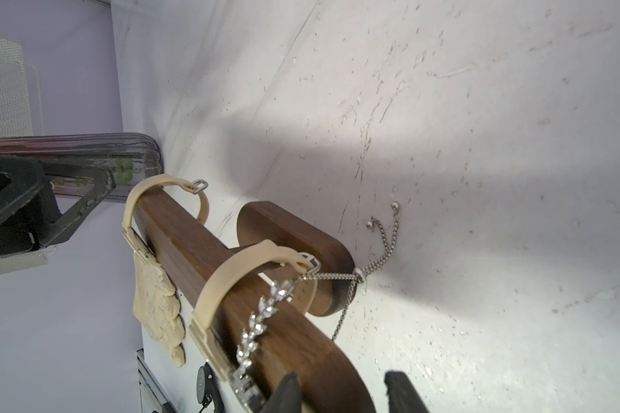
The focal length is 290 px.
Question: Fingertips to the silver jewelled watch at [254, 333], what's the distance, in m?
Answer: 0.039 m in a straight line.

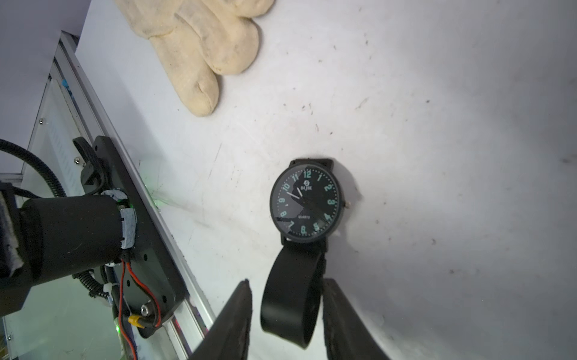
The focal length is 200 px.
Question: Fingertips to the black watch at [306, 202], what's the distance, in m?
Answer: 0.040 m in a straight line.

